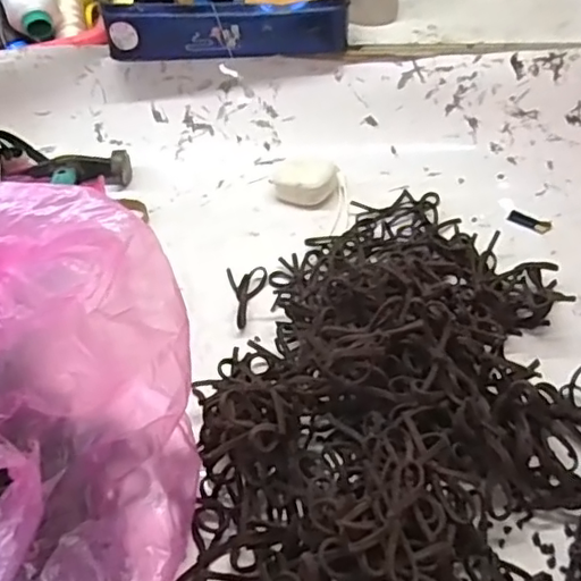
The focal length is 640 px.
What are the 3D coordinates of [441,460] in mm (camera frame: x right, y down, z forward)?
(94, 105, 397)

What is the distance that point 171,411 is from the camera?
374mm

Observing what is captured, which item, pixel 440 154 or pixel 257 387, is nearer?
pixel 257 387

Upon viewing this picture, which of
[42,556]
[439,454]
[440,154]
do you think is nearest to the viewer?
[42,556]

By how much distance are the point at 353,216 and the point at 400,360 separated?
0.21m

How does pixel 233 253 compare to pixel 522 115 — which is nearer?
pixel 233 253

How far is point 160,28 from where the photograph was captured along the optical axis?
631 millimetres

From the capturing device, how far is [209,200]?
0.65m

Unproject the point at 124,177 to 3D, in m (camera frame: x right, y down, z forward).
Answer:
(-0.170, -0.117, 0.659)

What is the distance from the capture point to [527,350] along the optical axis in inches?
19.85

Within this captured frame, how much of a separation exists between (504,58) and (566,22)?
0.364 ft

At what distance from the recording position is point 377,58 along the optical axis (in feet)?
2.23

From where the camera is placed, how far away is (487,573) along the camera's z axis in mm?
375

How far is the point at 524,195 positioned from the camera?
64.1cm

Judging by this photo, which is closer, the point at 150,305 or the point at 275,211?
the point at 150,305

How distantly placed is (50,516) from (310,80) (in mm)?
503

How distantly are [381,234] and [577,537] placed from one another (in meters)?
0.30

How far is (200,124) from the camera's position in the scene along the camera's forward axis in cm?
69.4

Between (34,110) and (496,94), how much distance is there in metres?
0.50

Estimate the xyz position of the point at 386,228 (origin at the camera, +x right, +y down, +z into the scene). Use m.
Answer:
(0.090, -0.059, 0.594)

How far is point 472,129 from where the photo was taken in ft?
2.26

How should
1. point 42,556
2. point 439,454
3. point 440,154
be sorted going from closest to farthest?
point 42,556 → point 439,454 → point 440,154

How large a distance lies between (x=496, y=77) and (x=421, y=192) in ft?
0.54
